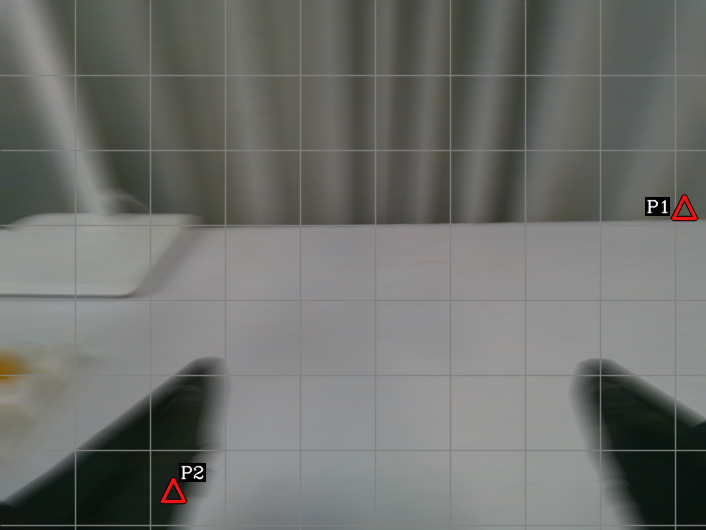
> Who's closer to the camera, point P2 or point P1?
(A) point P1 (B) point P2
B
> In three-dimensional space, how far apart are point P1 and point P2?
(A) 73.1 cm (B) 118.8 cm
A
